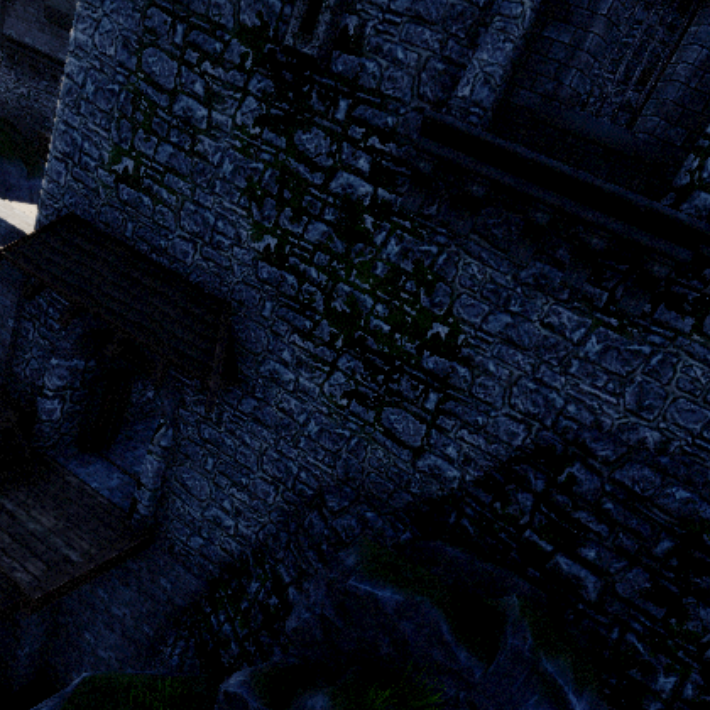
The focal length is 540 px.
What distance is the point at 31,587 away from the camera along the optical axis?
9206mm

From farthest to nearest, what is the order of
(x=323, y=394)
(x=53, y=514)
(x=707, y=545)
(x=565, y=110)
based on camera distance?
(x=53, y=514), (x=323, y=394), (x=565, y=110), (x=707, y=545)

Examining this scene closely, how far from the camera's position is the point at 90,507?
38.5 feet

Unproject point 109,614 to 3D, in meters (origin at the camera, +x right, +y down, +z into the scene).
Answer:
(-6.06, 6.43, 12.60)

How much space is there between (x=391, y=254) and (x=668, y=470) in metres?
5.39

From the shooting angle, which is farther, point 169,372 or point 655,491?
point 169,372

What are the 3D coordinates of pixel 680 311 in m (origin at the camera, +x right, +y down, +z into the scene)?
(4.54, -0.55, 7.69)

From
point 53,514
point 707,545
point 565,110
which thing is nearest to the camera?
point 707,545

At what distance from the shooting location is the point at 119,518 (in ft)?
38.7

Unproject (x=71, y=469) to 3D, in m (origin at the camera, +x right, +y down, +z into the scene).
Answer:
(-6.78, 2.80, 12.71)

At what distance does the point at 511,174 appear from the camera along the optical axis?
8031 millimetres

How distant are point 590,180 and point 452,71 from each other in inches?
109

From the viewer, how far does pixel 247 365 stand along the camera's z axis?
1051 centimetres

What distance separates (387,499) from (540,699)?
4085 mm

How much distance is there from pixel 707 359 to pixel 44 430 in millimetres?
13352

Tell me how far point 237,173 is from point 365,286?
3.19 m

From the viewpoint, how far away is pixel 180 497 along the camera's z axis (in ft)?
37.7

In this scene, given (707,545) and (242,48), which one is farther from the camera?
(242,48)

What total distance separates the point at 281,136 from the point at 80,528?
874 centimetres

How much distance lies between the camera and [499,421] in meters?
8.75

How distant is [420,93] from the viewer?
8859 millimetres

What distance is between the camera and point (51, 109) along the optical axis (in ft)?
92.7

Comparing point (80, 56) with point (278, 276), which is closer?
point (278, 276)
